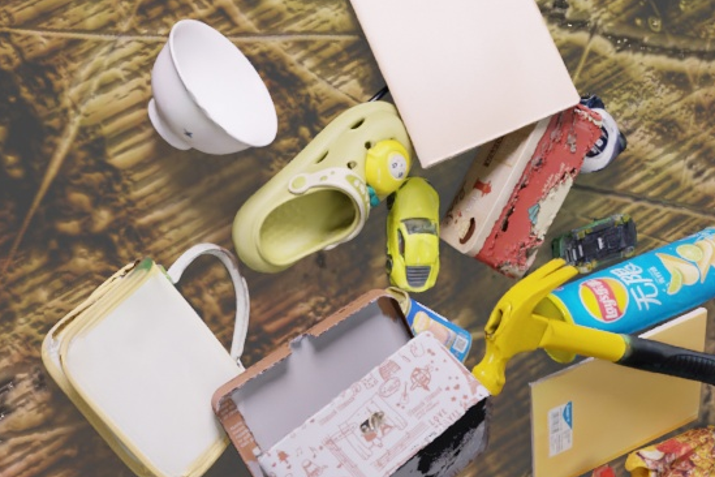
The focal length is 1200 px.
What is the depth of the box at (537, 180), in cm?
107.7
